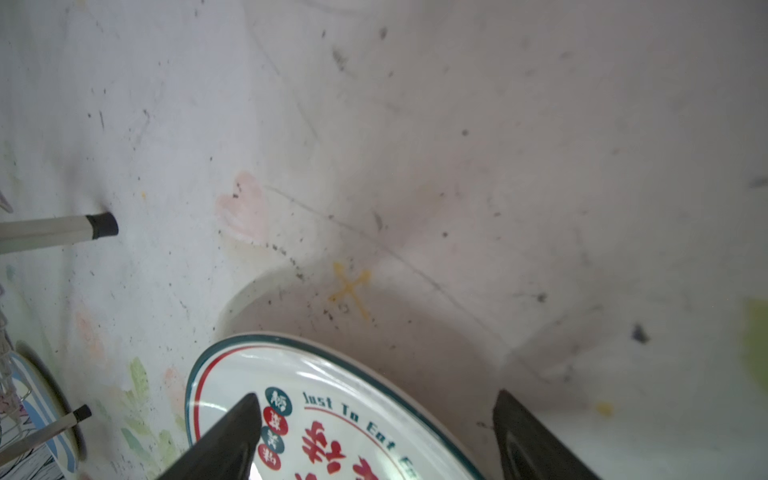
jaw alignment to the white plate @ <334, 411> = 1 in left; 1 in down
